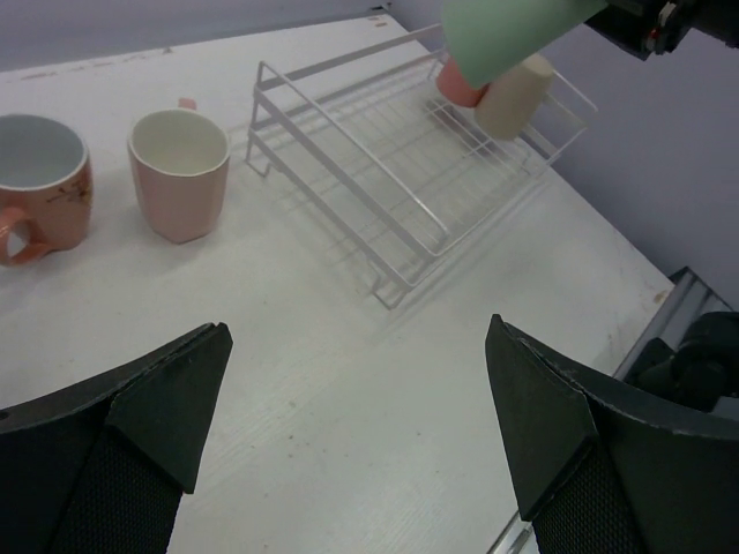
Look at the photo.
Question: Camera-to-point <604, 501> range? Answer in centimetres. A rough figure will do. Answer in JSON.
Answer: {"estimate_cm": 8}

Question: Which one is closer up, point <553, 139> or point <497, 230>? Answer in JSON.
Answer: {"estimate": "point <497, 230>"}

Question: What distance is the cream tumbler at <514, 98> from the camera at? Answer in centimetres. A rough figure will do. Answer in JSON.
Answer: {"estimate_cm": 62}

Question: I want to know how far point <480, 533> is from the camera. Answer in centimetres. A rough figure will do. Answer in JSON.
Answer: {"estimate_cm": 41}

